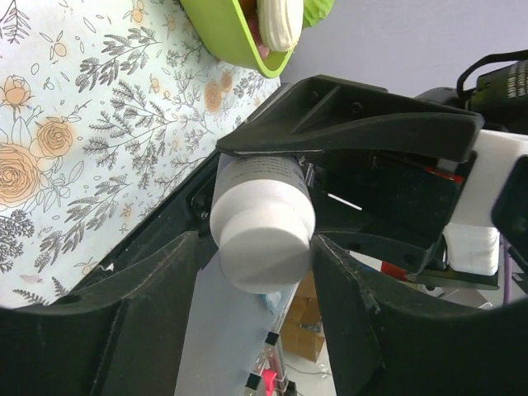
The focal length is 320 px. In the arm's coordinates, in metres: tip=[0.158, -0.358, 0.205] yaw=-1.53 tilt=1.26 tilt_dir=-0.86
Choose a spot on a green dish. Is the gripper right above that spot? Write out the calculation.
Green dish: at (219, 20)
Going straight down, the gripper lands at: (7, 202)
Error right in the image ≈ 0.183 m
Error up in the image ≈ 0.150 m
Image right, in the arm's axes = (cos(yaw), sin(yaw)) = (cos(-1.53), sin(-1.53)) = (0.041, -0.999)
Image up, in the arm's axes = (-sin(yaw), cos(yaw)) = (0.999, 0.041)
Move = error right × image right + error up × image up = 0.183 × (0.041, -0.999) + 0.150 × (0.999, 0.041) = (0.157, -0.177) m
Goal = tip + move = (0.158, -0.358) + (0.157, -0.177) = (0.315, -0.535) m
Length of the move = √(0.157² + (-0.177)²) = 0.237 m
Lined up (within 0.02 m)? 0.237 ≥ 0.02, so no
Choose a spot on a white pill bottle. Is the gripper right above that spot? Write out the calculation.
White pill bottle: at (262, 214)
Going straight down, the gripper lands at: (7, 202)
Error right in the image ≈ -0.014 m (as if seen from straight overhead; perspective puts the point's pixel right of the landing spot)
Error up in the image ≈ 0.017 m (as if seen from straight overhead; perspective puts the point's pixel below the landing spot)
Image right, in the arm's axes = (cos(yaw), sin(yaw)) = (cos(-1.53), sin(-1.53)) = (0.041, -0.999)
Image up, in the arm's axes = (-sin(yaw), cos(yaw)) = (0.999, 0.041)
Move = error right × image right + error up × image up = -0.014 × (0.041, -0.999) + 0.017 × (0.999, 0.041) = (0.016, 0.015) m
Goal = tip + move = (0.158, -0.358) + (0.016, 0.015) = (0.174, -0.343) m
Length of the move = √(0.016² + 0.015²) = 0.022 m
Lined up (within 0.02 m)? 0.022 ≥ 0.02, so no
